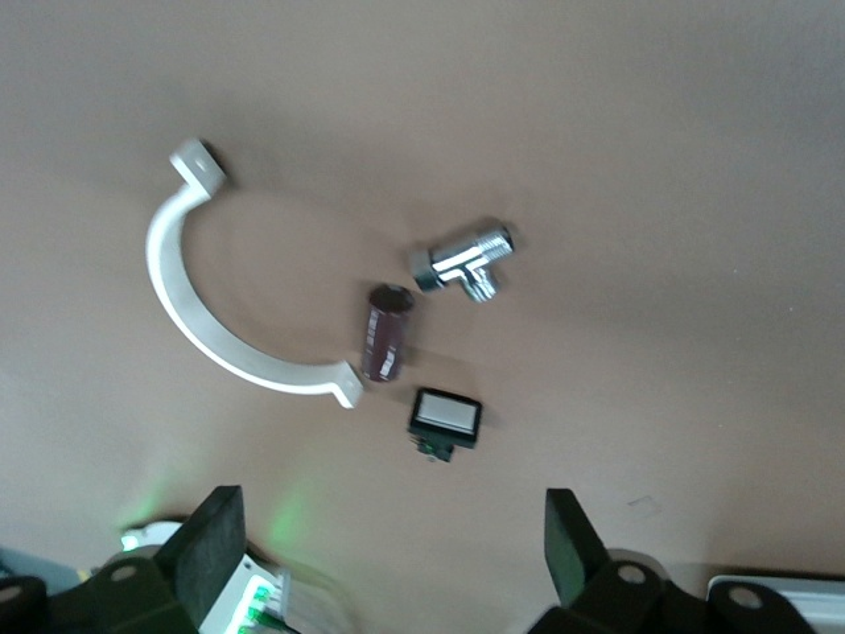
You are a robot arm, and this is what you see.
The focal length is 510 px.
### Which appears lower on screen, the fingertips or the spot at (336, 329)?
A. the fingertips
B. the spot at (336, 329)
A. the fingertips

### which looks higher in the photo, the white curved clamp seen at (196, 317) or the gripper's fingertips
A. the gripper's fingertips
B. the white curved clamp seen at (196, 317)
B. the white curved clamp seen at (196, 317)

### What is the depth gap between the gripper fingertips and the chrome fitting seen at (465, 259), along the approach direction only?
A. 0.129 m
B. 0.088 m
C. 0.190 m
A. 0.129 m

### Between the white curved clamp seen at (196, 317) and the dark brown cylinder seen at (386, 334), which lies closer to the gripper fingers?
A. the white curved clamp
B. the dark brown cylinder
B. the dark brown cylinder

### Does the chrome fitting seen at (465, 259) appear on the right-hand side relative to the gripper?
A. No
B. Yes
B. Yes

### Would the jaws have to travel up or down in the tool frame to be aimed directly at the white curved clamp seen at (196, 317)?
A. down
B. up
B. up

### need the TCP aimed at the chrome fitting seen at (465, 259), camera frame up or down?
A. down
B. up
B. up

